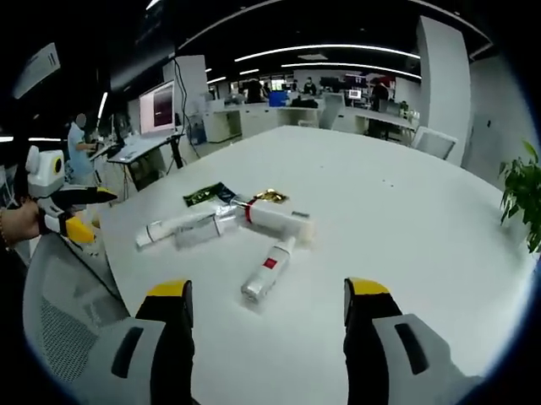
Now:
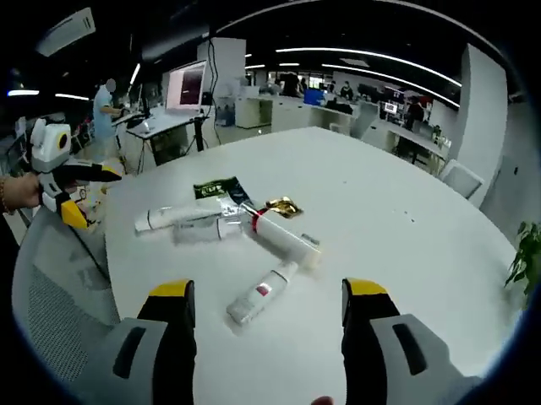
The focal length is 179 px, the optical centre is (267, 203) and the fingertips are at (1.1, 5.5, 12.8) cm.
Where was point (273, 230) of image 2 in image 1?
[266, 215]
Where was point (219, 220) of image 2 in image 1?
[215, 219]
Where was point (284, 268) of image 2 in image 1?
[284, 243]
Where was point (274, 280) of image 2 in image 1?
[277, 254]
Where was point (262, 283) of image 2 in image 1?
[268, 258]
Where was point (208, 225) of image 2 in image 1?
[206, 224]
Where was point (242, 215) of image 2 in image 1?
[234, 210]
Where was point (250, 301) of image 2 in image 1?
[261, 277]
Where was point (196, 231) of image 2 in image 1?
[196, 232]
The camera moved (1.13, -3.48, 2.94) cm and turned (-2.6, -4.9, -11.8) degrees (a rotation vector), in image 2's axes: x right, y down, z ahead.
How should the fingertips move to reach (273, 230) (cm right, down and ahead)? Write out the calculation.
In image 1: (266, 215)
Lens distortion: small
Without the rotation = (266, 215) rotated by (2.6, 4.9, 11.8) degrees = (280, 208)
Shift in y = 208 - 230 = -22 px
Pixels from centre = 208 - 203 = 5 px
Depth = (focal length · move down - pixels from centre · move ahead) / shift = (179 · (-3.48) - 5 · 2.94) / (-22) = (-622.92 - 14.7) / (-22) = -637.62 / (-22) = 29.0 cm
Right of the camera = (x - centre x) · depth / focal length = (273 - 267) · 29.0 / 179 = 1.0 cm
Down from the camera = (y - centre y) · depth / focal length = (230 - 203) · 29.0 / 179 = 4.4 cm
From the fingertips = (right, down, depth) - fingertips = (1.0, 4.4, 29.0) - (1.1, 5.5, 12.8) = (-0.1, -1.1, 16.2) cm
Would the fingertips close on that exact spot? no
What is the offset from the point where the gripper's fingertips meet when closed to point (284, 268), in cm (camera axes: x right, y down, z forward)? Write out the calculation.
In image 1: (284, 243)
Lens distortion: too large to triangulate
Depth by eye ≈ 23.2 cm
Right of the camera ≈ 2.3 cm
Down from the camera ≈ 9.0 cm
From the fingertips = (right, down, depth) - fingertips = (2.3, 9.0, 23.2) - (1.1, 5.5, 12.8) = (1.2, 3.5, 10.4) cm
Would the fingertips close on that exact spot? no
